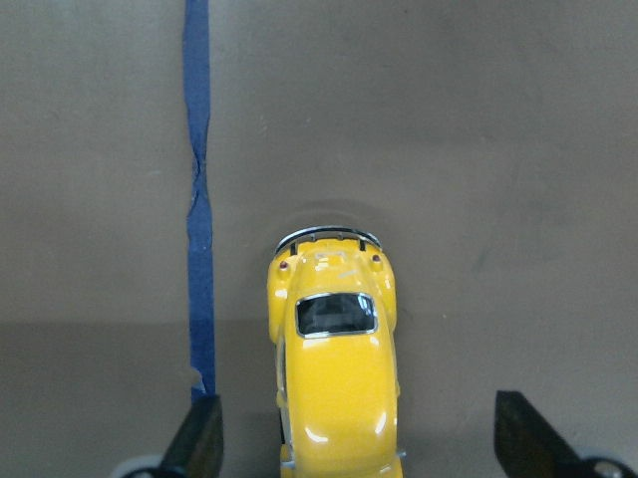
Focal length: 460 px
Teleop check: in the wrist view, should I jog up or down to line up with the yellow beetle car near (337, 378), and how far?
Up by 1.3 centimetres.
